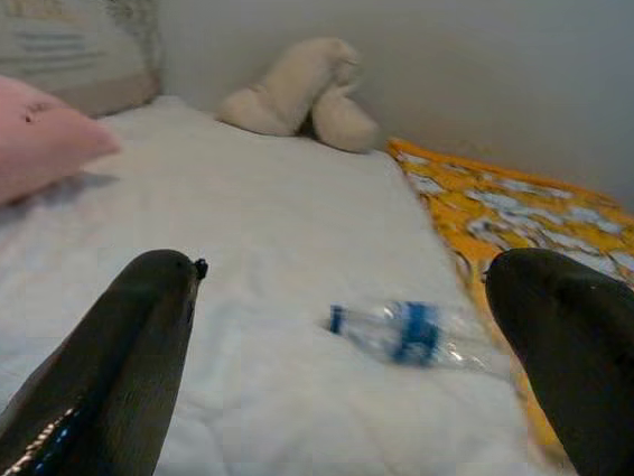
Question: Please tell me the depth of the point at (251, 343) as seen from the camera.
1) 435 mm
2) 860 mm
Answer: 1

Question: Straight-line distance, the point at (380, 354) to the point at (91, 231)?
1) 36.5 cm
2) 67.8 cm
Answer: 1

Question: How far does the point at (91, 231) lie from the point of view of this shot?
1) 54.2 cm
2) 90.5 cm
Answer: 1

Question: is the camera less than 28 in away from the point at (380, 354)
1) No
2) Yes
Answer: 2

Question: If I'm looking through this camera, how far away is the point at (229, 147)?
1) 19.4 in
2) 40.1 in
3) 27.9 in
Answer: 2

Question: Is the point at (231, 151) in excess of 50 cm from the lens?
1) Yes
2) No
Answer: 1

